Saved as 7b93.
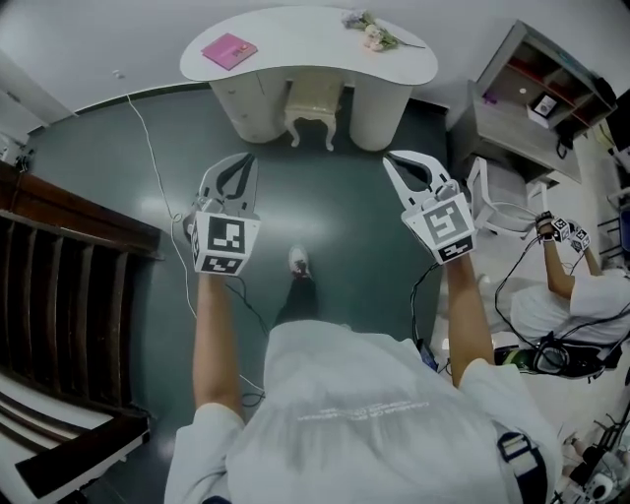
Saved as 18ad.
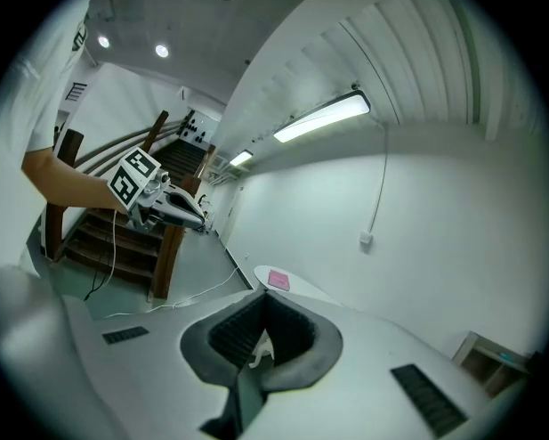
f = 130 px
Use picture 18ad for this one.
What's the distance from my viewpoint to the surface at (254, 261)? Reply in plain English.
I'd say 2.1 meters.

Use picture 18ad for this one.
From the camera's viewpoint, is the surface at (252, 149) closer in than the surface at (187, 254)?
No.

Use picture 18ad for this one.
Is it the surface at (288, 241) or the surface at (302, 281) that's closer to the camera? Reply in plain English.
I'd say the surface at (302, 281).

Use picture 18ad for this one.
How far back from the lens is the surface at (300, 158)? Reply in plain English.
Depth: 2.1 meters.

